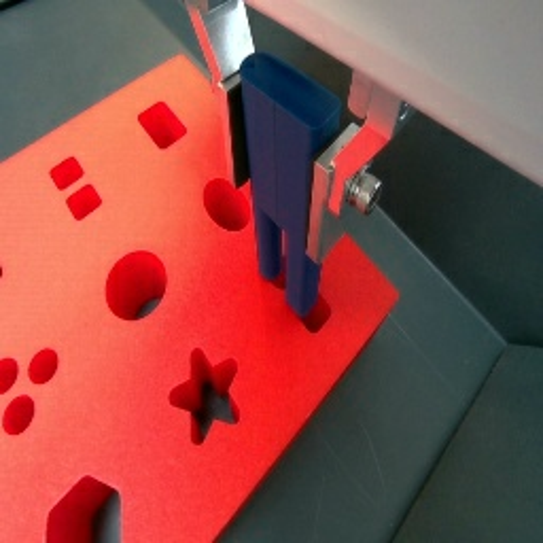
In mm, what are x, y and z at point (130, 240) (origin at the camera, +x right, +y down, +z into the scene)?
(-84, -14, 206)

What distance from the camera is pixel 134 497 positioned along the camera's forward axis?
6.03 inches

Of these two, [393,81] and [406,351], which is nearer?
[393,81]

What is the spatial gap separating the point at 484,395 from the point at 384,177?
14.1cm

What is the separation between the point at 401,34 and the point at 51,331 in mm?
195

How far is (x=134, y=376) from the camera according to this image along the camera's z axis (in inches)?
6.86

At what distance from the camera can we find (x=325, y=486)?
20.3 cm

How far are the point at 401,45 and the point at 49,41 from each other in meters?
0.41

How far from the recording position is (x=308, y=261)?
6.01 inches

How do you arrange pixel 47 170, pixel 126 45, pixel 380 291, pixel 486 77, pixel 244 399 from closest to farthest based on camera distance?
pixel 486 77, pixel 244 399, pixel 380 291, pixel 47 170, pixel 126 45

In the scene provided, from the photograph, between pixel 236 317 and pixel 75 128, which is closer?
pixel 236 317

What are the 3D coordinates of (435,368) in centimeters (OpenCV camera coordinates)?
(12.2, 5.2, 23.5)

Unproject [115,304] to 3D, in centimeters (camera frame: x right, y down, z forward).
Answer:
(-9.3, 1.5, 20.4)

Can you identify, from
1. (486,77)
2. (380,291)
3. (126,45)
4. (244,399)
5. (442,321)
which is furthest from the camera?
(126,45)

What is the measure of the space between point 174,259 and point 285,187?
9.6 centimetres

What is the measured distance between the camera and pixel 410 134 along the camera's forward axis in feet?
0.81

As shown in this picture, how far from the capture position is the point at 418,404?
225mm

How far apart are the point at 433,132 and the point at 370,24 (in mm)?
194

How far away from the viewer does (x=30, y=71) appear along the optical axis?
0.34m

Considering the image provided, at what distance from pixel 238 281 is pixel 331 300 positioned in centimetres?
5.6

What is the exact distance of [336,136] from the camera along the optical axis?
0.11 m

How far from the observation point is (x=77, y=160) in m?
0.23

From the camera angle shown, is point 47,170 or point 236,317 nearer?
point 236,317
